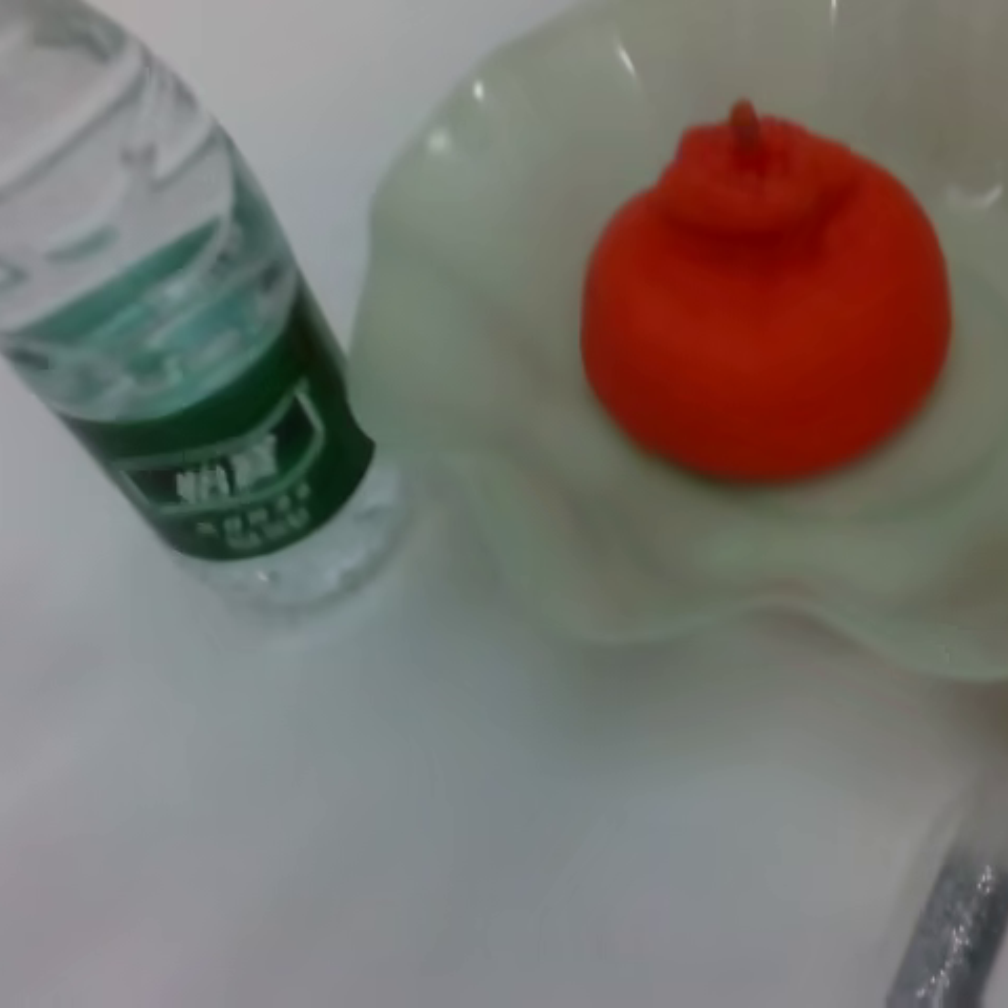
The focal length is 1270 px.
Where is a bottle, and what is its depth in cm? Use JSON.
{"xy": [164, 316], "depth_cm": 23.7}
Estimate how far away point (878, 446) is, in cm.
29.9
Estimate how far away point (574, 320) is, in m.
0.34
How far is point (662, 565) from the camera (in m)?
0.30
